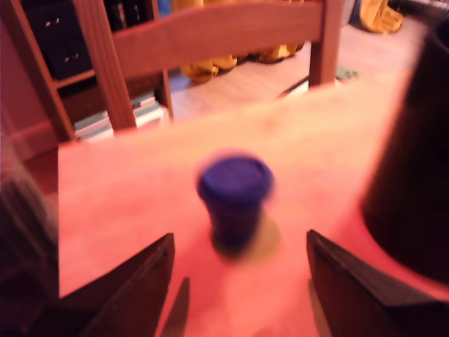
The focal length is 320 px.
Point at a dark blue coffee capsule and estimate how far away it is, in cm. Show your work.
Location: (234, 198)
Edges: (197, 186), (261, 209)
Size in the image = √((261 - 197)² + (209 - 186)²) = 68 px
Physical size ≈ 3.0 cm
Depth = focal length · physical size / size in the image = 320 · 3.0 / 68 = 14.1 cm
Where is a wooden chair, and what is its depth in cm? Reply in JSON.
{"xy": [204, 35], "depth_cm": 38.3}
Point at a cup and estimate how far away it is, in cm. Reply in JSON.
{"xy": [414, 176], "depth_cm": 13.2}
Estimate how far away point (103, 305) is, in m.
0.08
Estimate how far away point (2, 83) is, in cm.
116.1
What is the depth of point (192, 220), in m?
0.18
